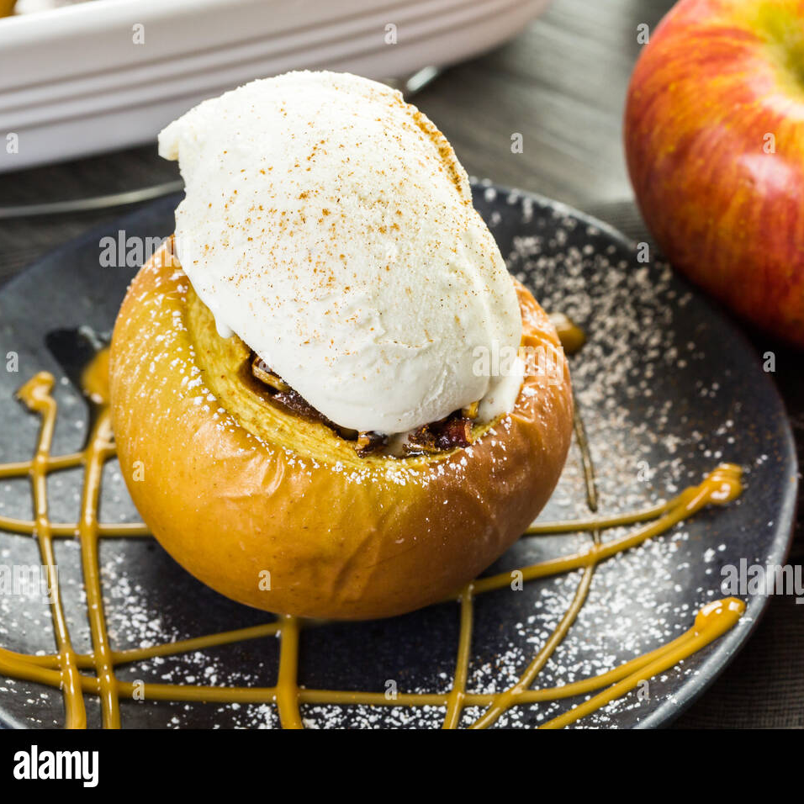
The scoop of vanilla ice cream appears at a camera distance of 26.2 centimeters.
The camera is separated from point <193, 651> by 28.5 centimeters.
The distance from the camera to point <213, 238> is 26.7 centimeters.
